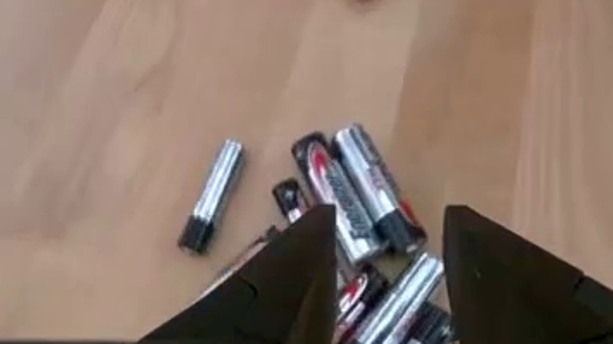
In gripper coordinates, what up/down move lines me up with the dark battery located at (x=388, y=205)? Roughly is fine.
0.03m down.
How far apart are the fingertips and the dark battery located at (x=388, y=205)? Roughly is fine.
0.08m.
